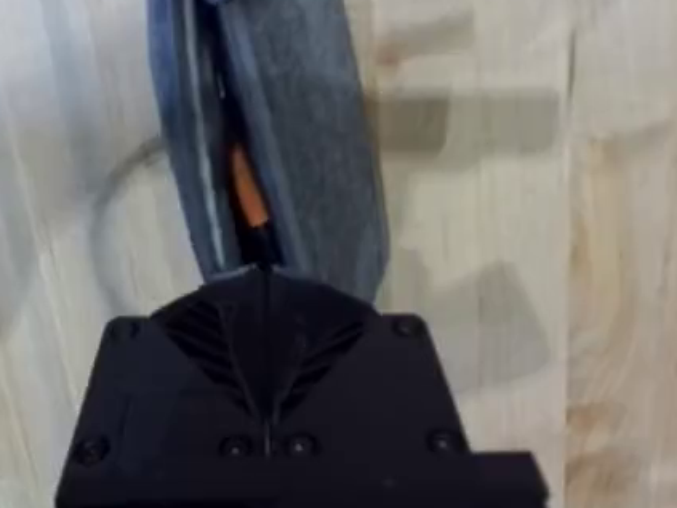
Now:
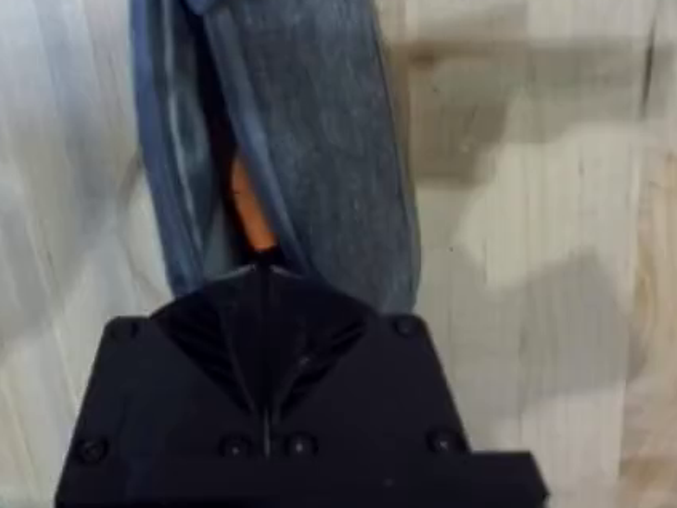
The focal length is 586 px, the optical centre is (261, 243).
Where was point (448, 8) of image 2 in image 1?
[408, 19]
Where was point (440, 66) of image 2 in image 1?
[403, 66]
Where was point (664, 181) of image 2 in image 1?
[589, 161]
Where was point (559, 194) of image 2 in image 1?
[505, 175]
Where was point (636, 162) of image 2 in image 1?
[565, 146]
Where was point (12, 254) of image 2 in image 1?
[14, 248]
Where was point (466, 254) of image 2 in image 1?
[430, 230]
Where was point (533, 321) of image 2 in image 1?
[489, 287]
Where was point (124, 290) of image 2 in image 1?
[123, 278]
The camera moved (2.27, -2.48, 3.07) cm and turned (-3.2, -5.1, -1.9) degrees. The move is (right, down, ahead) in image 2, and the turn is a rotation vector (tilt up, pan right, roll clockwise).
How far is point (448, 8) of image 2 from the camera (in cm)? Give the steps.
Match in image 1: (408, 19)
Lens distortion: small
With the camera's turn undone = (408, 19) rotated by (3.2, 5.1, 1.9) degrees = (477, -20)
Shift in x = 477 - 448 = 29 px
Pixels from centre = 477 - 261 = 216 px
Depth = (focal length * move right - pixels from centre * move ahead) / shift = (586 * 2.27 - 216 * 3.07) / 29 = (1330.22 - 663.12) / 29 = 667.1 / 29 = 23.0 cm
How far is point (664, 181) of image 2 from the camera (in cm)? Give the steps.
Match in image 1: (589, 161)
Lens distortion: small
With the camera's turn undone = (589, 161) rotated by (3.2, 5.1, 1.9) degrees = (668, 134)
Shift in y = 134 - 181 = -47 px
Pixels from centre = 134 - 243 = -109 px
Depth = (focal length * move down - pixels from centre * move ahead) / shift = (586 * (-2.48) - (-109) * 3.07) / (-47) = (-1453.28 - (-334.63)) / (-47) = -1118.65 / (-47) = 23.8 cm
